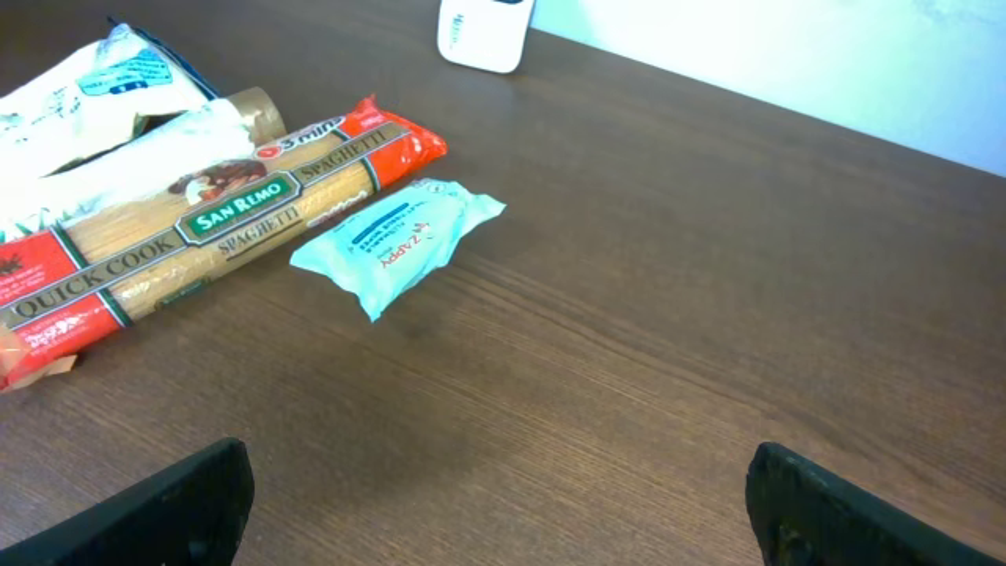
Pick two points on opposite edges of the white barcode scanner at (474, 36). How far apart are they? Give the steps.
Actual size ~ 9.0 cm
Edges: (439, 36), (524, 36)
Apparent size = 524 - 439 = 85 px
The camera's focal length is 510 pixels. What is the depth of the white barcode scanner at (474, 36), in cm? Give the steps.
Depth = focal length * actual size / apparent size = 510 * 9.0 / 85 = 54.0 cm
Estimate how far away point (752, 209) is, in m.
0.46
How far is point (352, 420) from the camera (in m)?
0.28
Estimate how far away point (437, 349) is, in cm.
32.0
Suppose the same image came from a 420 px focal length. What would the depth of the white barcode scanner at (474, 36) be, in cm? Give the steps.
Depth = focal length * actual size / apparent size = 420 * 9.0 / 85 = 44.5 cm
